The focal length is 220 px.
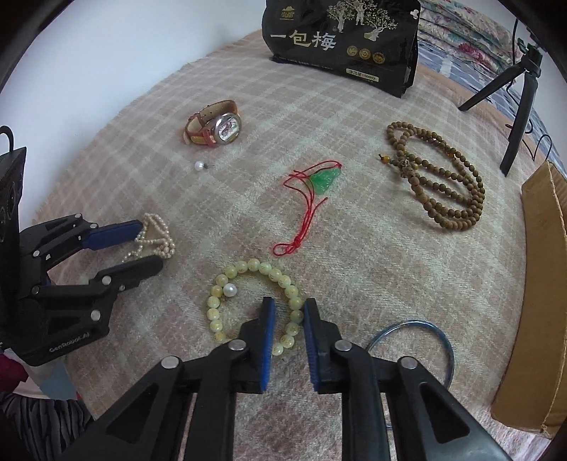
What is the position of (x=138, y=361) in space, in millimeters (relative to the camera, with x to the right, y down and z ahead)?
(-108, 84, 117)

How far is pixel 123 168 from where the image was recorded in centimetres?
19.7

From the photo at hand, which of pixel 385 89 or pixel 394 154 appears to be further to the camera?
pixel 385 89

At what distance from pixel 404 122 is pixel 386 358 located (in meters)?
0.213

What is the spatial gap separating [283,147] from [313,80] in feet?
0.488

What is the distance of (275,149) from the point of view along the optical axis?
6.87 inches

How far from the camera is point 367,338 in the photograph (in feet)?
0.367

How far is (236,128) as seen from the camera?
0.611 ft

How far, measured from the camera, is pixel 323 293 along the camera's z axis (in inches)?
4.92

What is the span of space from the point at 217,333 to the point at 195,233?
73 millimetres

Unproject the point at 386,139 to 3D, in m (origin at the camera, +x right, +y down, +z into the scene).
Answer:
(0.096, -0.101, 0.172)

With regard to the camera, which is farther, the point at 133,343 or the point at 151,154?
the point at 151,154

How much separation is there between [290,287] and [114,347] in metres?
0.153

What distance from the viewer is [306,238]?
14.0 centimetres

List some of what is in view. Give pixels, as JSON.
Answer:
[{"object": "yellow bead bracelet", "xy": [255, 301]}]

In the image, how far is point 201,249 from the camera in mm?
145

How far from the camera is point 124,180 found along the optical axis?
188 millimetres

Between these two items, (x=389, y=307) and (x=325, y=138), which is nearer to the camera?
(x=389, y=307)
